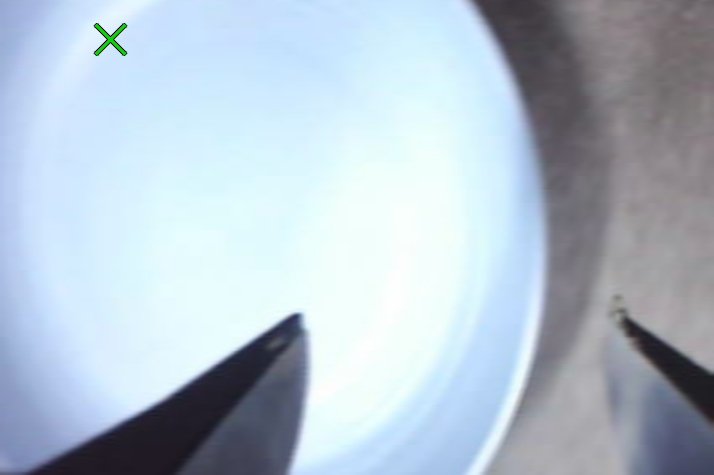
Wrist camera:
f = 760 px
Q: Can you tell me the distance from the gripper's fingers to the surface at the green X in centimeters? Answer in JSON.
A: {"result_cm": 16.6}
